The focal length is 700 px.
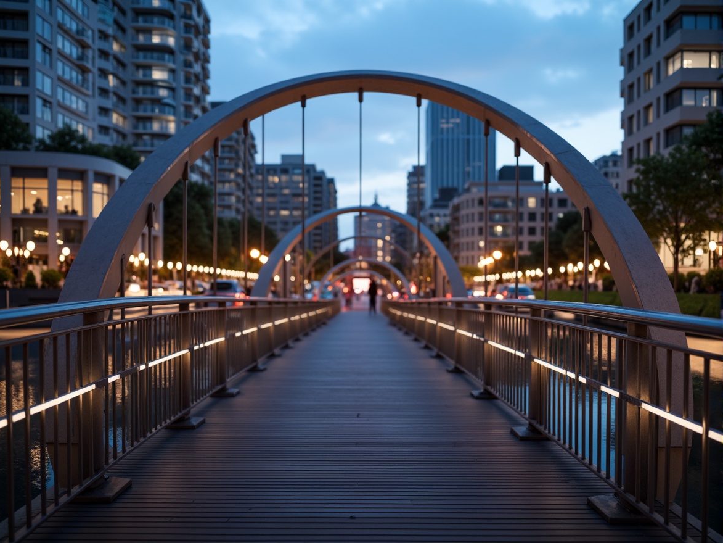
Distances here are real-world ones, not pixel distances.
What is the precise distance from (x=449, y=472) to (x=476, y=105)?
317 inches

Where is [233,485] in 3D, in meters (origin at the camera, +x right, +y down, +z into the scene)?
(-0.77, 1.28, 4.21)

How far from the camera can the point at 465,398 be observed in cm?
765

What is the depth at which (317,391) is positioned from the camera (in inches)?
327

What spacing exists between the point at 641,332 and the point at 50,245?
18039mm

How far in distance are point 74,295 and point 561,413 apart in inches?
139

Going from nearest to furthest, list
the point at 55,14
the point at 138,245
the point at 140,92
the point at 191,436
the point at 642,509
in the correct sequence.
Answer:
the point at 642,509 < the point at 191,436 < the point at 55,14 < the point at 138,245 < the point at 140,92

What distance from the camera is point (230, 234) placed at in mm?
67120

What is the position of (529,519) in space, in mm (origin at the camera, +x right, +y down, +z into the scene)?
(869, 1278, 3629)

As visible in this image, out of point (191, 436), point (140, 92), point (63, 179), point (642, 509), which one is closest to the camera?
point (642, 509)

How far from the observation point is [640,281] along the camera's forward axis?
213 inches

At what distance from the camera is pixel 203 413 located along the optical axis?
22.0 ft

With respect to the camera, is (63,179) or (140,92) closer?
(63,179)

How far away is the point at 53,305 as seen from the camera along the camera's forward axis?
333 centimetres

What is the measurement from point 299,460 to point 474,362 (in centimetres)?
424

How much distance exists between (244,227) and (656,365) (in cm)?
784

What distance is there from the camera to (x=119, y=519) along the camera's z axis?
11.8 ft

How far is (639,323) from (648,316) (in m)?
0.29

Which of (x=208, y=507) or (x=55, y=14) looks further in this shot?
(x=55, y=14)

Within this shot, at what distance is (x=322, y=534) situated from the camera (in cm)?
338

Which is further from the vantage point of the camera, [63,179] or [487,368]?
[63,179]

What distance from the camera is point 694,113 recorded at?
37.7m

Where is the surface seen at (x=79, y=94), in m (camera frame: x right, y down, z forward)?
(-19.08, -12.00, 47.59)
